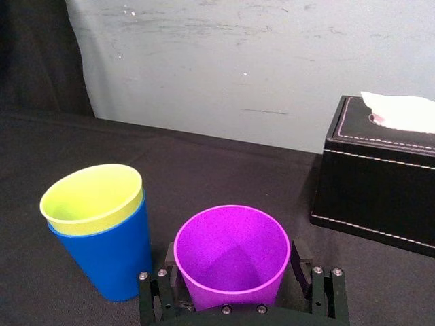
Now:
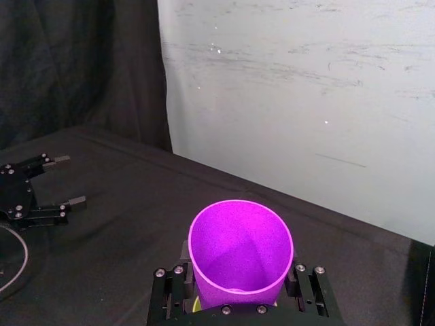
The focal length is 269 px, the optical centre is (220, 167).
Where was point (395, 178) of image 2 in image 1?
[313, 121]
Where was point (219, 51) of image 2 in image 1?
[133, 13]
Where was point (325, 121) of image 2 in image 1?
[244, 73]
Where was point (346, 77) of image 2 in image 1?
[256, 24]
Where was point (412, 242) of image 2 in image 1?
[315, 155]
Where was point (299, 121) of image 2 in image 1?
[221, 77]
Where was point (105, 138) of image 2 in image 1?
[12, 111]
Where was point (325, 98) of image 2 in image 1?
[241, 49]
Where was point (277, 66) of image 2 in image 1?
[191, 21]
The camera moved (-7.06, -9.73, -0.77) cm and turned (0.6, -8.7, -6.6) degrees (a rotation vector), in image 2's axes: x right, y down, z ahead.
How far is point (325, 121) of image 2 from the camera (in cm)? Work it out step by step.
Match in image 1: (244, 73)
Lens distortion: small
Corrected for the turn = (244, 73) rotated by (-0.6, 8.7, 6.6) degrees = (297, 79)
Parallax in y = 79 - 121 = -42 px
Pixels from centre = 79 - 167 = -88 px
Depth = (focal length * move down - pixels from centre * move ahead) / parallax = (269 * (-9.73) - (-88) * (-0.77)) / (-42) = (-2617.37 - 67.76) / (-42) = -2685.13 / (-42) = 63.9 cm
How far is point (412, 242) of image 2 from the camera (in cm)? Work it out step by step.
Match in image 1: (315, 155)
Lens distortion: small
Corrected for the turn = (315, 155) rotated by (-0.6, 8.7, 6.6) degrees = (364, 171)
Parallax in y = 171 - 242 = -71 px
Pixels from centre = 171 - 167 = 4 px
Depth = (focal length * move down - pixels from centre * move ahead) / parallax = (269 * (-9.73) - 4 * (-0.77)) / (-71) = (-2617.37 - (-3.08)) / (-71) = -2614.29 / (-71) = 36.8 cm
